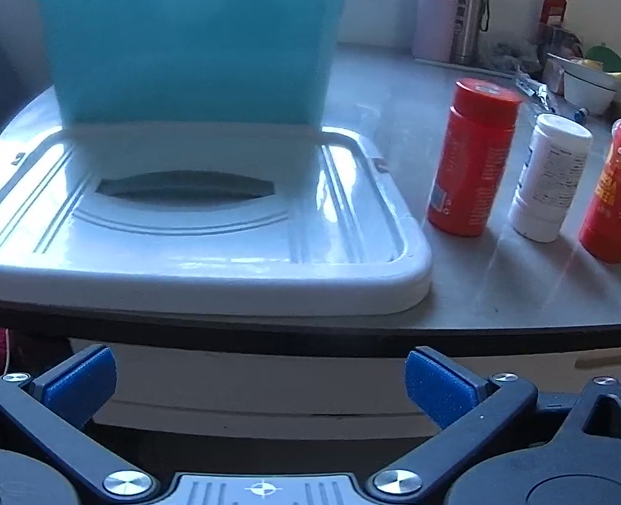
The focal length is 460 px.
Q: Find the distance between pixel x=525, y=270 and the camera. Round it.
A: Approx. 31 cm.
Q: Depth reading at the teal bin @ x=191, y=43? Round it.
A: Approx. 37 cm.
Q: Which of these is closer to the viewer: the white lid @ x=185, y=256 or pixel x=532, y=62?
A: The white lid @ x=185, y=256.
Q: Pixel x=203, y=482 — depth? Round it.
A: Approx. 6 cm.
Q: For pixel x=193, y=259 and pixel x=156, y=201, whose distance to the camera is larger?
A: Pixel x=156, y=201.
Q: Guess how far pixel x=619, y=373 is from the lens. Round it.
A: Approx. 28 cm.
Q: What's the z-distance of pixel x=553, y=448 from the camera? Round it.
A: Approx. 7 cm.
